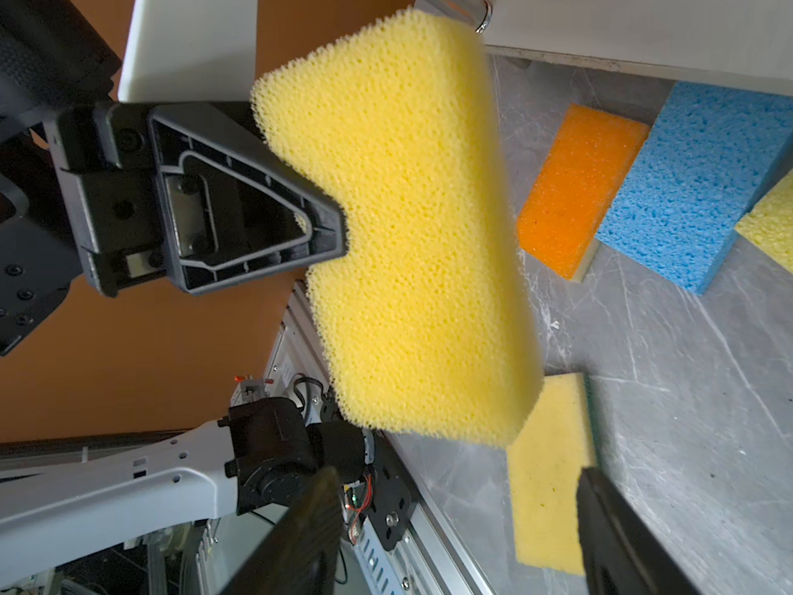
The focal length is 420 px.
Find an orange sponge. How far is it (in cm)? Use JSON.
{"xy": [597, 142], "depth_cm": 30.6}
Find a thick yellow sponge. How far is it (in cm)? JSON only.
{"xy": [552, 449], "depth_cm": 29.0}
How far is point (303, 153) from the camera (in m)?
0.127
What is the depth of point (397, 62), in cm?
10.6
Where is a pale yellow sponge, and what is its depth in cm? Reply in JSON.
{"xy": [374, 114], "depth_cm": 11.3}
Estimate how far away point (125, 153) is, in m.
0.140
